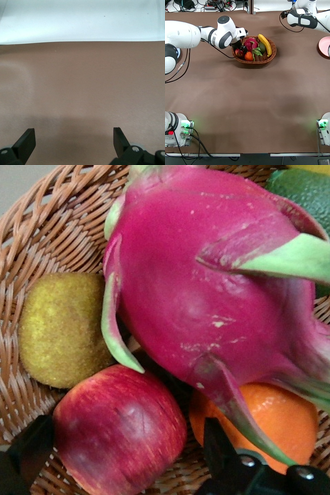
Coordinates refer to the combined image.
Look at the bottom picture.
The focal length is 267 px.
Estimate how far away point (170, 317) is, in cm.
10.9
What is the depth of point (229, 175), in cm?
11.9
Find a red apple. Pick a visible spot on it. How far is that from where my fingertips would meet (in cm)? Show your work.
Where the fingertips would meet: pixel (129, 433), depth ≈ 16.4 cm
Red apple: pixel (119, 430), depth ≈ 12.6 cm
Forward = object depth - fingertip depth = 12.6 - 16.4 = -3.8 cm
Right of the fingertips ≈ -0.2 cm
Down from the fingertips ≈ -1.6 cm
Total distance = sqrt(forward^2 + right^2 + down^2) = sqrt((-3.8)^2 + (-0.2)^2 + (-1.6)^2) = 4.1 cm
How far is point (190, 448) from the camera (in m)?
0.186
